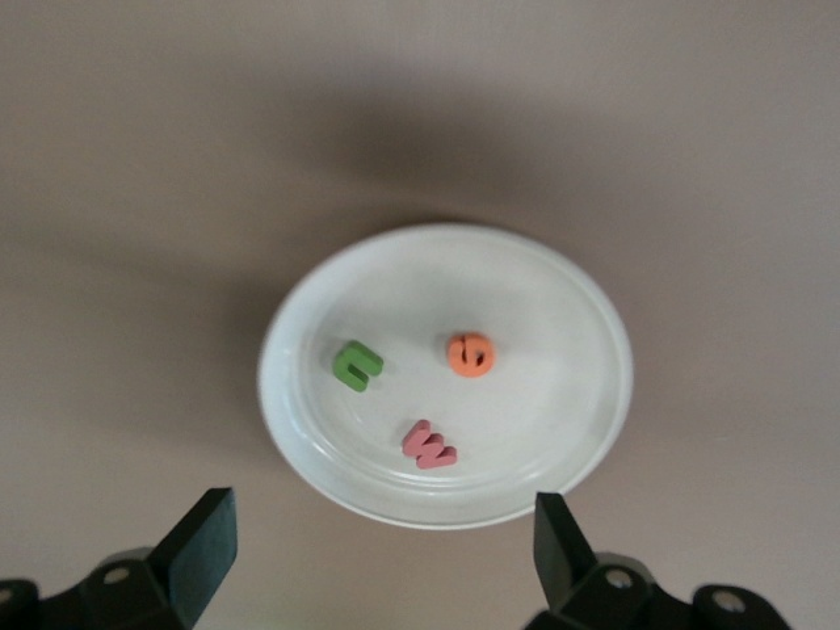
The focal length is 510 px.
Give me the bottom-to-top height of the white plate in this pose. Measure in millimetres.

23 mm.

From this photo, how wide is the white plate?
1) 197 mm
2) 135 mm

1)

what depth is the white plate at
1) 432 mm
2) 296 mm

2)

